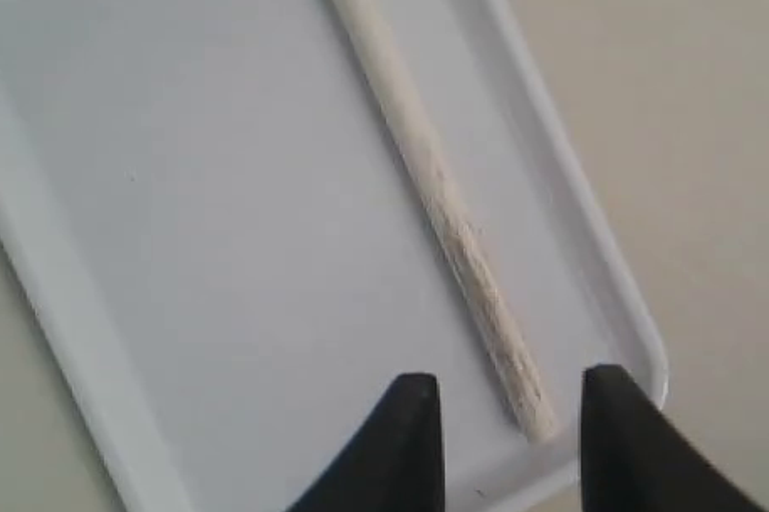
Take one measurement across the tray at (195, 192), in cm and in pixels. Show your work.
Physical size: about 19.9 cm
Edge pixels: (41, 323), (545, 92)
Size in the image = sqrt((545 - 41)^2 + (323 - 92)^2) = 554 px
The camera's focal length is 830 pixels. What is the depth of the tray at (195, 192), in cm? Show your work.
Depth = focal length * physical size / size in the image = 830 * 19.9 / 554 = 29.8 cm
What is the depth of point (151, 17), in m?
0.307
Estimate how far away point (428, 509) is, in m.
0.101
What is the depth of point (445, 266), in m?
0.319
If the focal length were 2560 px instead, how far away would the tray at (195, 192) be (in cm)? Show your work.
Depth = focal length * physical size / size in the image = 2560 * 19.9 / 554 = 92.0 cm
